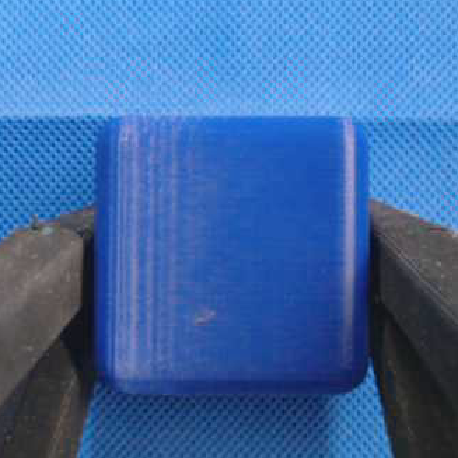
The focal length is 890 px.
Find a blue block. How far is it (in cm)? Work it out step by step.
Location: (231, 219)
Opposite edges: (231, 118), (231, 392)
Apparent size = 392 − 118 = 274 px
Actual size ≈ 4.0 cm
Depth = focal length × actual size ÷ apparent size = 890 × 4.0 ÷ 274 = 13.0 cm
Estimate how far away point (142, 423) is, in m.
0.166
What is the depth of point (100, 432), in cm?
16.6
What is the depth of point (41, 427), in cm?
12.9
